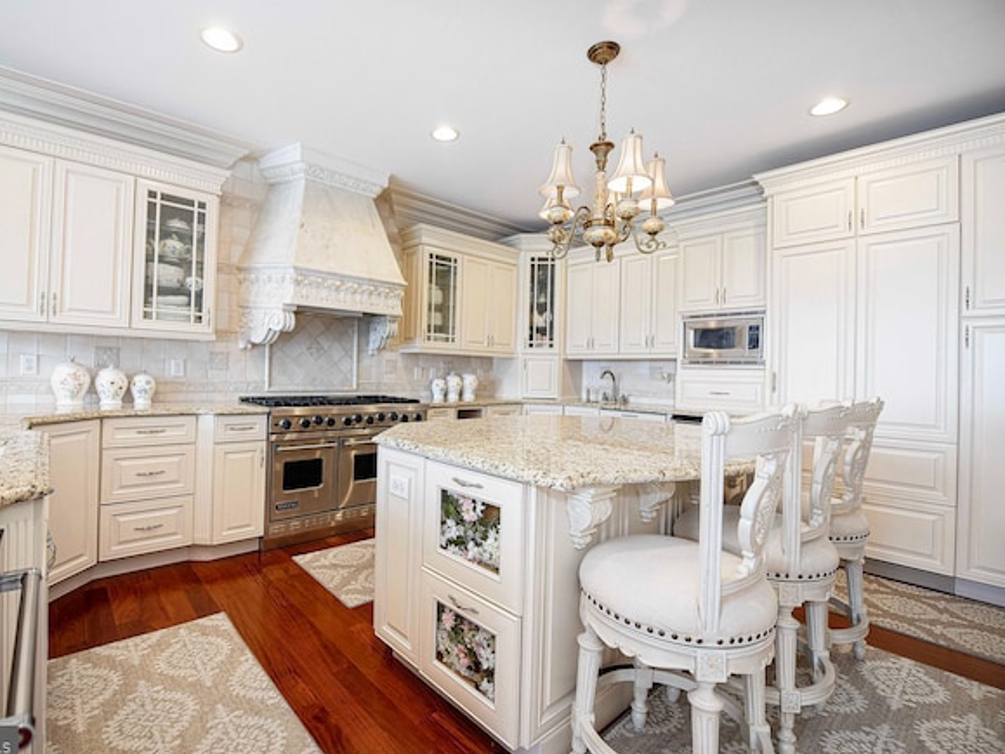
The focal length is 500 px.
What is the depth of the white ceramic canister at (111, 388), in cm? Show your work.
Edges: (111, 365), (111, 410)
Actual size ≈ 26.8 cm
Apparent size = 410 - 365 = 45 px
Distance from the camera = focal length * actual size / apparent size = 500 * 26.8 / 45 = 297.8 cm
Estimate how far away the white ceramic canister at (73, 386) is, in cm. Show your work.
Edges: (70, 359), (70, 412)
Actual size ≈ 29.9 cm
Apparent size = 412 - 359 = 53 px
Distance from the camera = focal length * actual size / apparent size = 500 * 29.9 / 53 = 282.1 cm
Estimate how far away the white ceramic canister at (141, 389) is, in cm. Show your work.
Edges: (143, 373), (143, 410)
Actual size ≈ 23.1 cm
Apparent size = 410 - 373 = 37 px
Distance from the camera = focal length * actual size / apparent size = 500 * 23.1 / 37 = 312.2 cm
